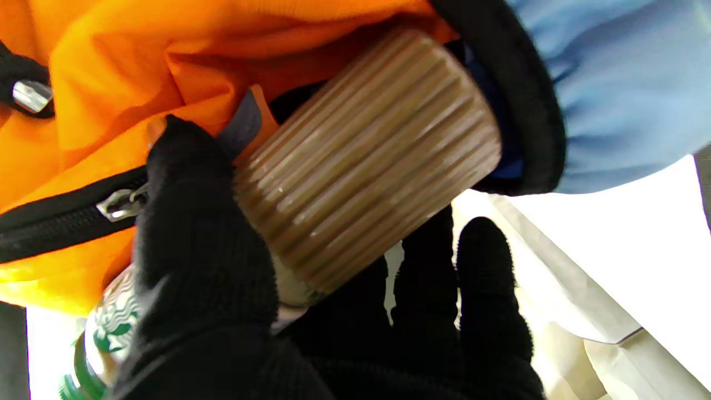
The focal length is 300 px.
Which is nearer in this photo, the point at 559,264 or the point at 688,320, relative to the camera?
the point at 688,320

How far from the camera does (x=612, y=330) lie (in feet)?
1.57

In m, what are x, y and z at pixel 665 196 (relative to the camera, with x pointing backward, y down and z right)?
(-0.194, -0.011, 0.206)

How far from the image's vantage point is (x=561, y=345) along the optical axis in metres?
0.50

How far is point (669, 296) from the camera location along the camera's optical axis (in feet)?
0.81

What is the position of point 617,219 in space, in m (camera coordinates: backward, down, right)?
(-0.246, 0.006, 0.220)

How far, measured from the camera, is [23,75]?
0.14 metres

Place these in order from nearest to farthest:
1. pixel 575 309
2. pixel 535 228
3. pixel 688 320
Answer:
pixel 688 320
pixel 575 309
pixel 535 228

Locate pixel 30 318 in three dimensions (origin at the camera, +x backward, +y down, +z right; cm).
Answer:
(-84.6, 30.0, -90.6)

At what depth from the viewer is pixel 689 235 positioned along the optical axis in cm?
19.5

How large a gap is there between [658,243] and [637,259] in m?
0.04

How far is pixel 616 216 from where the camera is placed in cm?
24.6

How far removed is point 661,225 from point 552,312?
368 millimetres

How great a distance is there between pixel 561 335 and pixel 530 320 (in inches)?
1.94

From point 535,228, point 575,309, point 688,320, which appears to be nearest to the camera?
point 688,320

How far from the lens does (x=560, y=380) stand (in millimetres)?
486

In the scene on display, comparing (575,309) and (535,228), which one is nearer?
(575,309)

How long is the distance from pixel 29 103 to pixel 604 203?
378 mm

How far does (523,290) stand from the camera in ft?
1.79

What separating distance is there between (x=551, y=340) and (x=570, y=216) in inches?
12.55

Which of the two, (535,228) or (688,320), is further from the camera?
(535,228)

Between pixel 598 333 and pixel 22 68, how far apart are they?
702mm

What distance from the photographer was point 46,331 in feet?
2.61
